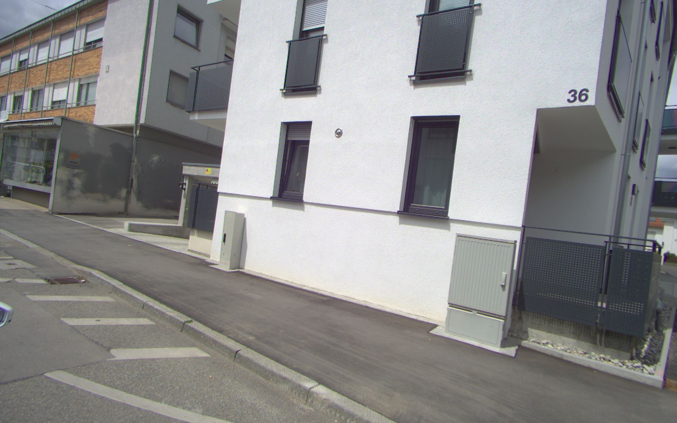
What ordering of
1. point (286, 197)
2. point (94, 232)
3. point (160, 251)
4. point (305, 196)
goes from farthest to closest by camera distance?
point (94, 232) > point (160, 251) > point (286, 197) > point (305, 196)

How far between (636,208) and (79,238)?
15.1m

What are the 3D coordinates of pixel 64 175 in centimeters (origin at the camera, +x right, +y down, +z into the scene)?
(-1012, -163, 1278)

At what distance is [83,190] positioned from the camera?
13.3m

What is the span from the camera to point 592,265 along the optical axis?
4535 mm

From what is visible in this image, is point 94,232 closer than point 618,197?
No

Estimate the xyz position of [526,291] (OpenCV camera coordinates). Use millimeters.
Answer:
(2622, 956, 4900)

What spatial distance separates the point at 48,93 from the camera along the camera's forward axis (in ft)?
66.8

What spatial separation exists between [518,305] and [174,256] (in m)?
7.40

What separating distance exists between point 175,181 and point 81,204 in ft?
12.9

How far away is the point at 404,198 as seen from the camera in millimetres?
5953

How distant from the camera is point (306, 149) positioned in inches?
300

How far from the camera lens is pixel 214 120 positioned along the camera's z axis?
8972mm

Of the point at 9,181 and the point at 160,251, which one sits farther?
the point at 9,181

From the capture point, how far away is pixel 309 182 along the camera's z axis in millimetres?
6911

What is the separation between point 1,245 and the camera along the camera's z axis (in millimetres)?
7495

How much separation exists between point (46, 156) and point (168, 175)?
4.99m

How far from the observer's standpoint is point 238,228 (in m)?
7.64

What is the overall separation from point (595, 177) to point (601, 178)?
4.2 inches

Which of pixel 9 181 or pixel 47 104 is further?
pixel 47 104

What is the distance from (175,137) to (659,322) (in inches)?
694

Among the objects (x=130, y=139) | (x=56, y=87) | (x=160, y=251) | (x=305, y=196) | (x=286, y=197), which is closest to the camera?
(x=305, y=196)

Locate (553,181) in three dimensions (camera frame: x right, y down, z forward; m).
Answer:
(4.24, -0.76, 6.92)
